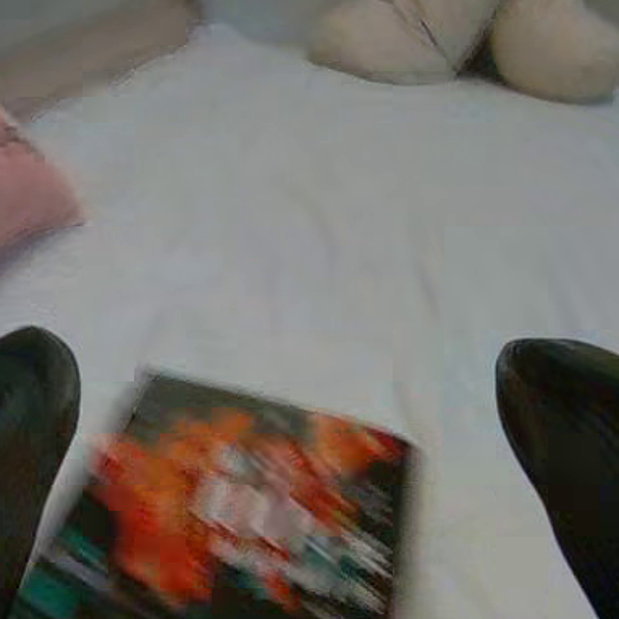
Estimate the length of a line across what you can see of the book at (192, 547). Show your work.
Actual span ≈ 13.7 cm
Edges: (60, 530), (398, 574)
Span in the image = √((398 - 60)² + (574 - 530)²) = 341 px
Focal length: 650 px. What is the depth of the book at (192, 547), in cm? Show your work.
Distance = focal length · actual span / span in the image = 650 · 13.7 / 341 = 26.1 cm
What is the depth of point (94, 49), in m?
0.853
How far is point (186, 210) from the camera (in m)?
0.535
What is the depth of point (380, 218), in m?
0.555
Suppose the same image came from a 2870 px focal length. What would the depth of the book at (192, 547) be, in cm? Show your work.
Distance = focal length · actual span / span in the image = 2870 · 13.7 / 341 = 115.3 cm
